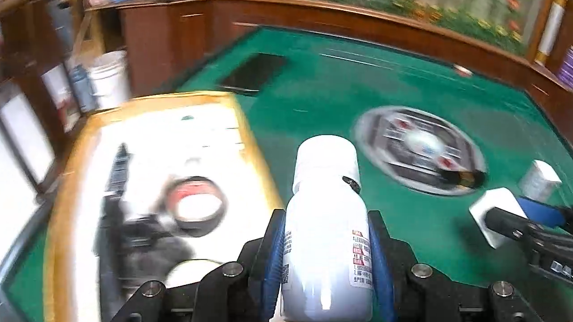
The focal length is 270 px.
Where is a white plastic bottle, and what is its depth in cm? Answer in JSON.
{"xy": [328, 280], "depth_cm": 8.4}
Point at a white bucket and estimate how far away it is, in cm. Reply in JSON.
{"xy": [109, 78], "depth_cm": 135.2}
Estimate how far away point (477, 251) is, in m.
0.233
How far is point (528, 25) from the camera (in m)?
1.076
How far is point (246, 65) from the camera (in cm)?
46.8
